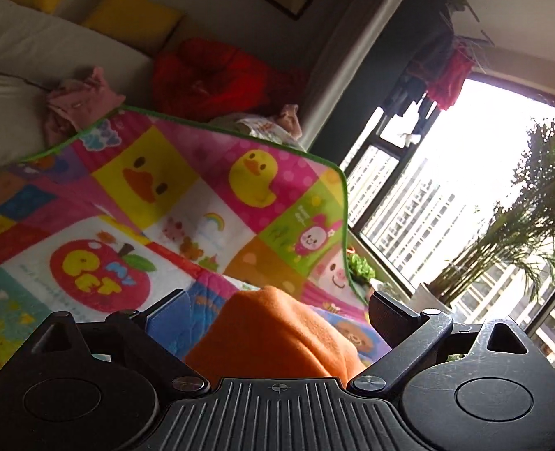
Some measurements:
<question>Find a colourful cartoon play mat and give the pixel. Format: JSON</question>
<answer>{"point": [153, 204]}</answer>
